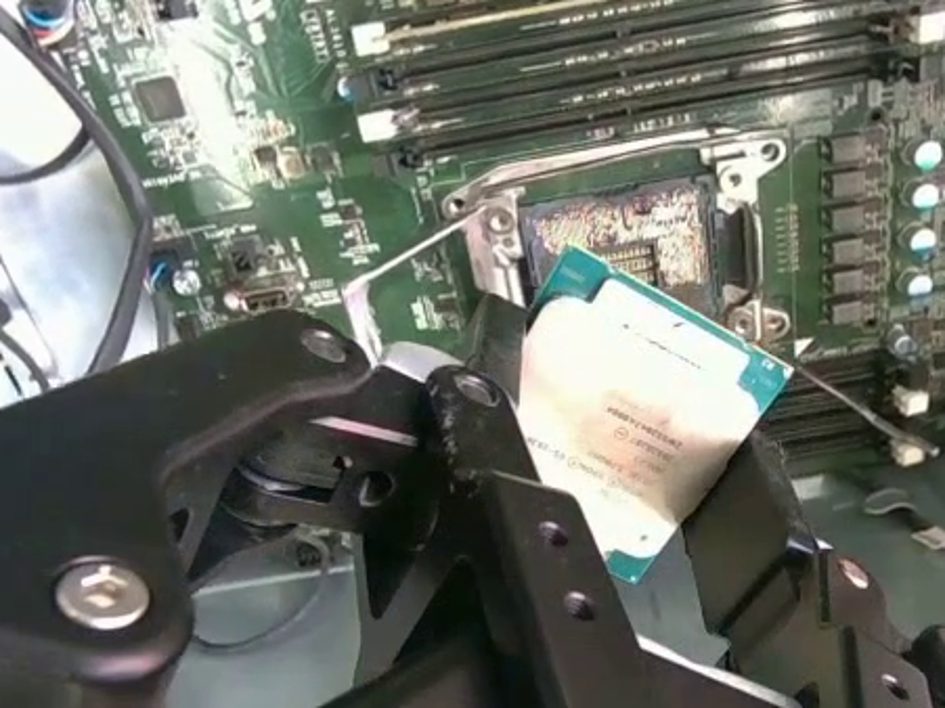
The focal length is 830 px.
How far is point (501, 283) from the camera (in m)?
0.256
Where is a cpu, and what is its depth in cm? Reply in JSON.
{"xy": [640, 413], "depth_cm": 14.7}
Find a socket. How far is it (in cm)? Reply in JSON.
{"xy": [621, 235], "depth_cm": 25.6}
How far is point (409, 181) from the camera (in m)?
0.248
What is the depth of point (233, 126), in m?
0.237
